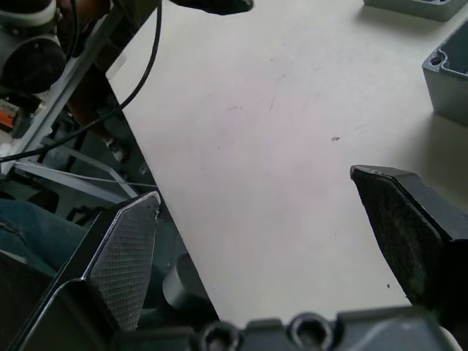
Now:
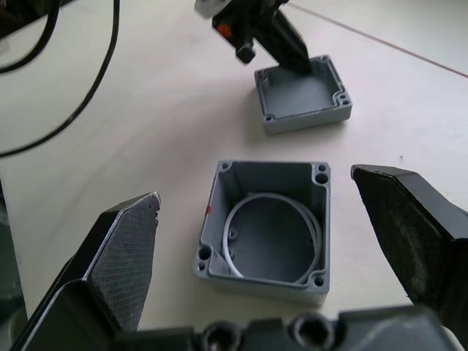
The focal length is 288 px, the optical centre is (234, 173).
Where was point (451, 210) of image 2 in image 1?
on the gripper
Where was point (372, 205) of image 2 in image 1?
on the gripper
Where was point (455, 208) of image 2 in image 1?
on the gripper
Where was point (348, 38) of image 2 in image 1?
out of view
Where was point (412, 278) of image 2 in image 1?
on the gripper
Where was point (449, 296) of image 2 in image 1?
on the gripper
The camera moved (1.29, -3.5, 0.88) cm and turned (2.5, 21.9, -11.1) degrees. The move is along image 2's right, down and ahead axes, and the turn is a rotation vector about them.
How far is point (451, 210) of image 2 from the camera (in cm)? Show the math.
Match in image 1: it moves with the camera, so can't triangulate
Depth by eye ≈ 6.5 cm
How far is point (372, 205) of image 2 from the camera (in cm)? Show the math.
Match in image 1: it moves with the camera, so can't triangulate
Depth by eye ≈ 9.1 cm
